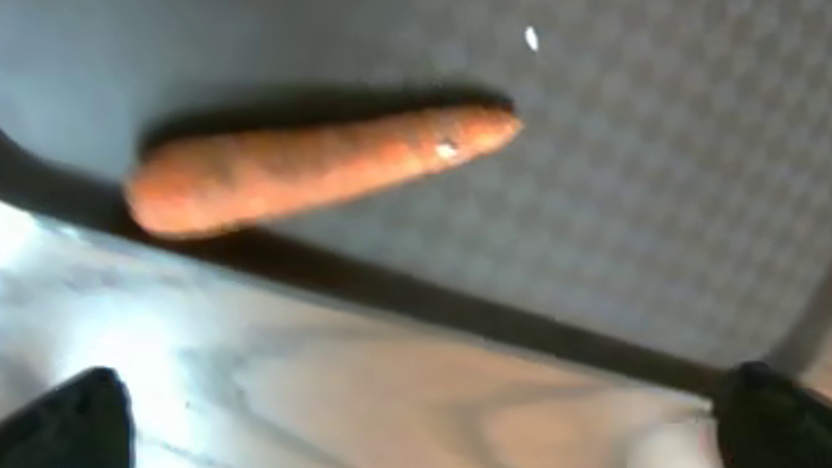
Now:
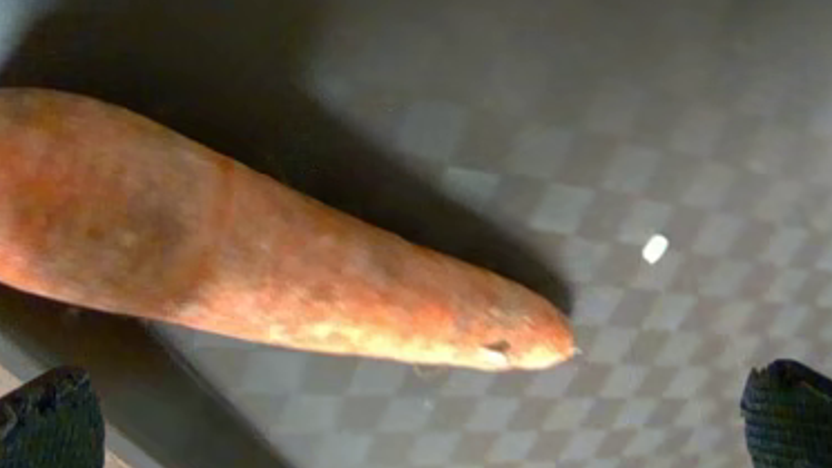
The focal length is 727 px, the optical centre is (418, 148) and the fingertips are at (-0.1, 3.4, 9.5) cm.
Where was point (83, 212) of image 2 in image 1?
[191, 188]
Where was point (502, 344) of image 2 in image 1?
[448, 142]
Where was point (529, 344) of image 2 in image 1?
[469, 134]
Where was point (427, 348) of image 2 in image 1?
[403, 166]
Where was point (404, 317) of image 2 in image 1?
[376, 157]
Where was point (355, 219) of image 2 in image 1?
[321, 123]
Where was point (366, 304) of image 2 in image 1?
[349, 161]
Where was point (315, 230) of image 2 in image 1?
[299, 140]
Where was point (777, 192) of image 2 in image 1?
out of view
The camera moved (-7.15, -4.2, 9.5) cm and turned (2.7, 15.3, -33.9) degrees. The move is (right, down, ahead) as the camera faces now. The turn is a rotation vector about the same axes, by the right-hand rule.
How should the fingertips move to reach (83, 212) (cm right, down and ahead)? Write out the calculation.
In image 1: (191, 188)
Lens distortion: small
With the camera's turn undone = (191, 188) rotated by (-2.7, -15.3, 33.9) degrees = (-26, 16)
Disparity in y = 16 − 212 = -196 px
Pixels from centre = 16 − 148 = -132 px
Depth = (focal length × move down − pixels from centre × move ahead) / disparity = (727 × (-4.2) − (-132) × 9.5) / (-196) = (-3053.4 − (-1254)) / (-196) = -1799.4 / (-196) = 9.2 cm
Right of the camera = (x − centre x) × depth / focal length = (83 − 418) × 9.2 / 727 = -4.2 cm
Down from the camera = (y − centre y) × depth / focal length = (212 − 148) × 9.2 / 727 = 0.8 cm
From the fingertips = (right, down, depth) − fingertips = (-4.2, 0.8, 9.2) − (-0.1, 3.4, 9.5) = (-4.1, -2.6, -0.3) cm
Would closing now pinch that exact spot? no
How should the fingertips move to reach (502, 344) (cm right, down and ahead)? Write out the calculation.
In image 1: (448, 142)
Lens distortion: small
With the camera's turn undone = (448, 142) rotated by (-2.7, -15.3, 33.9) degrees = (251, 136)
Disparity in x = 251 − 502 = -251 px
Pixels from centre = 251 − 418 = -167 px
Depth = (focal length × move right − pixels from centre × move ahead) / disparity = (727 × (-7.15) − (-167) × 9.5) / (-251) = (-5198.05 − (-1586.5)) / (-251) = -3611.55 / (-251) = 14.4 cm
Right of the camera = (x − centre x) × depth / focal length = (502 − 418) × 14.4 / 727 = 1.7 cm
Down from the camera = (y − centre y) × depth / focal length = (344 − 148) × 14.4 / 727 = 3.9 cm
From the fingertips = (right, down, depth) − fingertips = (1.7, 3.9, 14.4) − (-0.1, 3.4, 9.5) = (1.8, 0.5, 4.9) cm
Would closing now pinch that exact spot? no
